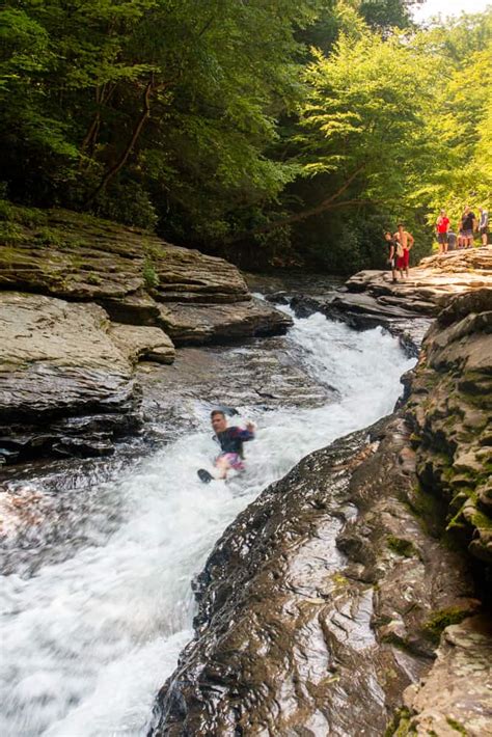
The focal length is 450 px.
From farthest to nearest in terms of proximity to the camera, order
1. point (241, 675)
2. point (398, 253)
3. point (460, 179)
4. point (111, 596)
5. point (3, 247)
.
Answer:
point (460, 179)
point (398, 253)
point (3, 247)
point (111, 596)
point (241, 675)

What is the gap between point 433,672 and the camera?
197 centimetres

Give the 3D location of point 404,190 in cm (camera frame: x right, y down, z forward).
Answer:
(660, -742, 1888)

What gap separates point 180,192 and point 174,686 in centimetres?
1578

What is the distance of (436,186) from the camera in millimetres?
18406

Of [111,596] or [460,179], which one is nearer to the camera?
[111,596]

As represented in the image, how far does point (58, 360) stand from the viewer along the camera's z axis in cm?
632

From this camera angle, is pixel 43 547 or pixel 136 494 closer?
pixel 43 547

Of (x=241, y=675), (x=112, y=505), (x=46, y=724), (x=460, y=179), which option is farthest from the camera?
(x=460, y=179)

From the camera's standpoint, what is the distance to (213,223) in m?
17.1

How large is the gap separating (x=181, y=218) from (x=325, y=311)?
22.1ft

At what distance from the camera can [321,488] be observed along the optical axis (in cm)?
441

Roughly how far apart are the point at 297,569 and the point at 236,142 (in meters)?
12.9

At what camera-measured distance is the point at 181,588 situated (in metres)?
4.08

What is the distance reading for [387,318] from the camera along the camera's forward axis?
12.4m

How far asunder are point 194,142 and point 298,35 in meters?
12.5

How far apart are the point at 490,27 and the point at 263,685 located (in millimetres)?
50495

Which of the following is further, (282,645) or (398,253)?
(398,253)

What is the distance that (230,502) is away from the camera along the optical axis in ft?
18.2

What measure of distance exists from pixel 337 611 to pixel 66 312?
6493 mm

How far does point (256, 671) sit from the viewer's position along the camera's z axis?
99.0 inches

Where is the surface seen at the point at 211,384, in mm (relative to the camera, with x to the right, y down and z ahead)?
(-646, 299, 8414)

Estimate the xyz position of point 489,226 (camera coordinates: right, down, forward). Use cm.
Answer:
(1006, -586, 1872)
